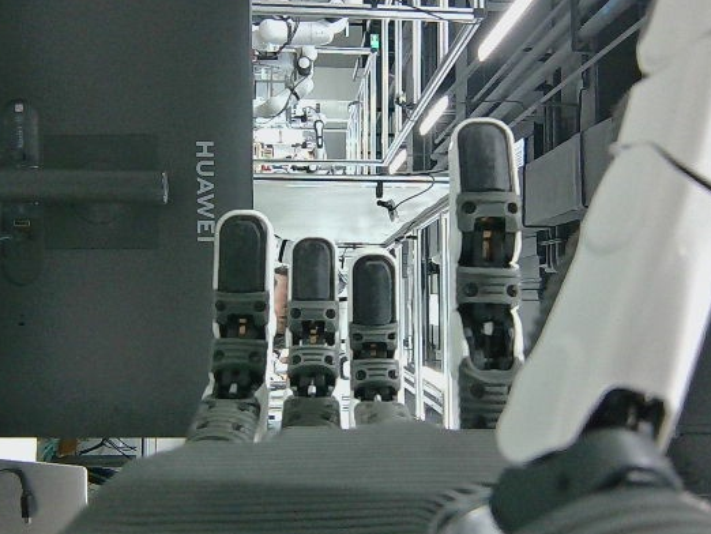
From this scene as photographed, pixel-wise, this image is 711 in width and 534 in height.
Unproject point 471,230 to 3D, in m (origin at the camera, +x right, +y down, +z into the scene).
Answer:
(0.034, -0.011, 0.185)

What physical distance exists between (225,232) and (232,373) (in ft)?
0.145

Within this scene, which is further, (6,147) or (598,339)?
(6,147)

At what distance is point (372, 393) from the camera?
0.220m

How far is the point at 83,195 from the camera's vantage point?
1.919 feet

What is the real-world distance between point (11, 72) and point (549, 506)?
2.382ft

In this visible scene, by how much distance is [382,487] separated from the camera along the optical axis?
94 millimetres

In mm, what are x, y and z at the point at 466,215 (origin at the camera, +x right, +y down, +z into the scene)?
(32, -15, 185)

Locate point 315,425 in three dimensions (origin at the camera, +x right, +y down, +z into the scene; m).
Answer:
(-0.013, 0.053, 0.209)

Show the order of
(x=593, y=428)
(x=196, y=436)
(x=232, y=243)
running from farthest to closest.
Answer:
(x=232, y=243)
(x=196, y=436)
(x=593, y=428)

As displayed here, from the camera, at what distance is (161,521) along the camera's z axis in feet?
0.286

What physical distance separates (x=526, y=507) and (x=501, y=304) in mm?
98

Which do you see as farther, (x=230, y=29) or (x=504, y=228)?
(x=230, y=29)

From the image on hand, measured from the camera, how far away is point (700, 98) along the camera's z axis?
8.2 centimetres

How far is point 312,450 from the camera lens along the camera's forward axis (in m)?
0.107

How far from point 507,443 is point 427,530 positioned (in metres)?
0.016

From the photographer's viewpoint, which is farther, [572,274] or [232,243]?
[232,243]

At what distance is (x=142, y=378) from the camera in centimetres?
65.9

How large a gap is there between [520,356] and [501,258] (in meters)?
0.029

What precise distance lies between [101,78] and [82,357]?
29.5 centimetres

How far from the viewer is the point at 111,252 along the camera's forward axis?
0.656 meters

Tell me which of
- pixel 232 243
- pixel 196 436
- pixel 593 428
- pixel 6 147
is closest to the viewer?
pixel 593 428

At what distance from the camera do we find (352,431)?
0.391ft
